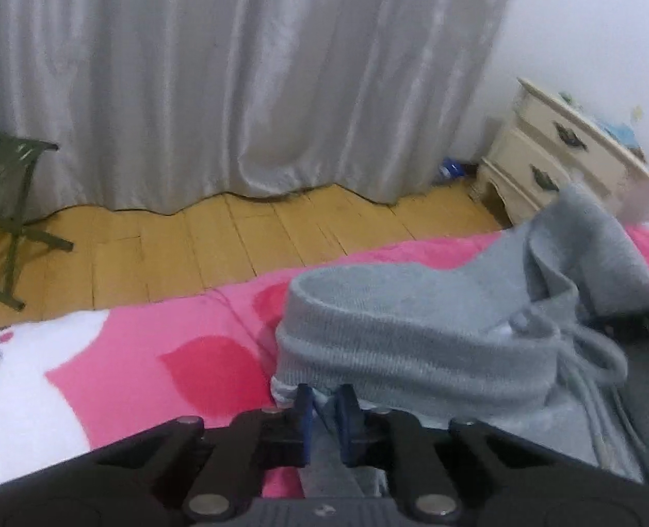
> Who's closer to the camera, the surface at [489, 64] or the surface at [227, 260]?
surface at [227, 260]
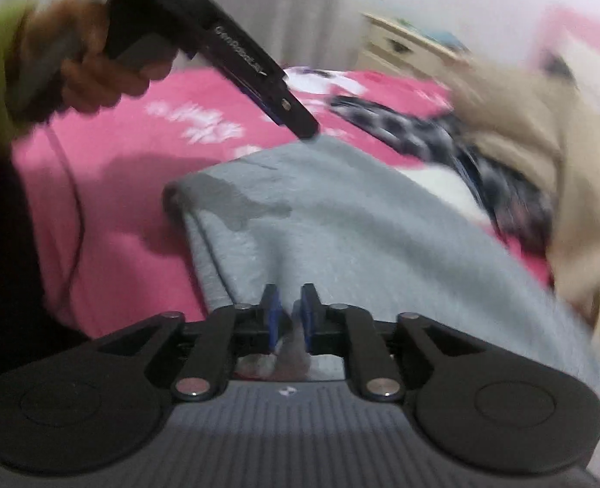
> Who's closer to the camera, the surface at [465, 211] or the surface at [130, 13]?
surface at [130, 13]
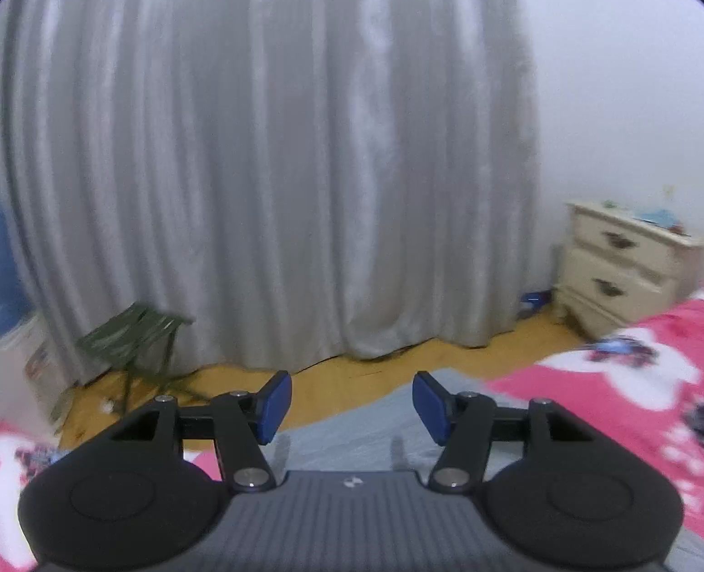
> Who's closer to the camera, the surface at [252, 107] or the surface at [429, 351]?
surface at [252, 107]
